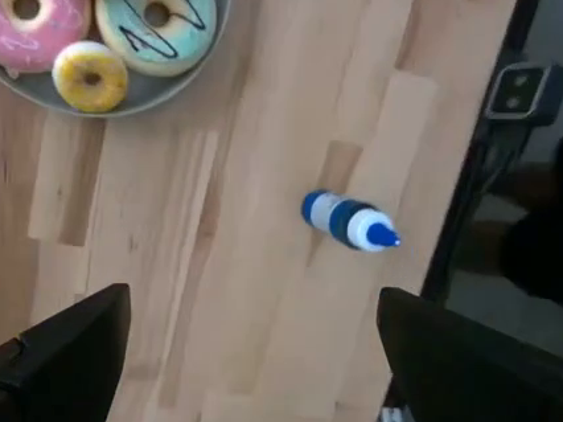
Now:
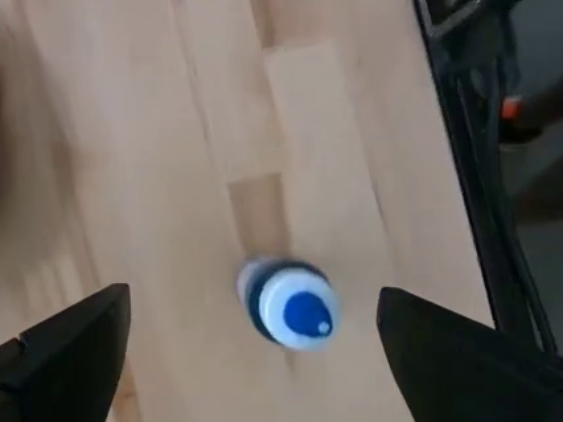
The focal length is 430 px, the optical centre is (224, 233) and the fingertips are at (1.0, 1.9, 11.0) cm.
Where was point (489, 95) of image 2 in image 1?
[493, 171]
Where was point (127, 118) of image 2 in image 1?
[296, 66]
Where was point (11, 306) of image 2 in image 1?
[165, 147]
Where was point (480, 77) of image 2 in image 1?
[495, 155]
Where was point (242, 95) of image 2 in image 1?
[367, 92]
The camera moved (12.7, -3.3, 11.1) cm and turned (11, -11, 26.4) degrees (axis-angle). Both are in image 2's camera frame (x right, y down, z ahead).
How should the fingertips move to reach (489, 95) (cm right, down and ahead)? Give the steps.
Match in image 1: (493, 171)
Lens distortion: small
Without the rotation = (493, 171) rotated by (-11, 11, -26.4) degrees = (562, 104)
Parallax in x = 562 − 489 = 73 px
Pixels from centre = 562 − 224 = 338 px
Depth = (focal length × move right − pixels from centre × move ahead) ÷ parallax = (430 × 12.7 − 338 × 11.1) ÷ 73 = (5461 − 3751.8) ÷ 73 = 1709.2 ÷ 73 = 23.4 cm
Right of the camera ≈ 14.7 cm
Down from the camera ≈ -7.6 cm
From the fingertips = (right, down, depth) − fingertips = (14.7, -7.6, 23.4) − (1.0, 1.9, 11.0) = (13.7, -9.5, 12.4) cm
Is that point where the fingertips would close? no
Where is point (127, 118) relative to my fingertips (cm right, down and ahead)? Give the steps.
Match in image 1: (296, 66)
Lens distortion: small
Without the rotation = (296, 66) rotated by (-11, 11, -26.4) degrees = (312, 117)
Parallax in x = 312 − 127 = 185 px
Pixels from centre = 312 − 224 = 88 px
Depth = (focal length × move right − pixels from centre × move ahead) ÷ parallax = (430 × 12.7 − 88 × 11.1) ÷ 185 = (5461 − 976.8) ÷ 185 = 4484.2 ÷ 185 = 24.2 cm
Right of the camera = (x − centre x) × depth ÷ focal length = (127 − 224) × 24.2 ÷ 430 = -5.5 cm
Down from the camera = (y − centre y) × depth ÷ focal length = (118 − 233) × 24.2 ÷ 430 = -6.5 cm
From the fingertips = (right, down, depth) − fingertips = (-5.5, -6.5, 24.2) − (1.0, 1.9, 11.0) = (-6.5, -8.4, 13.2) cm
Is that point where the fingertips would close? no
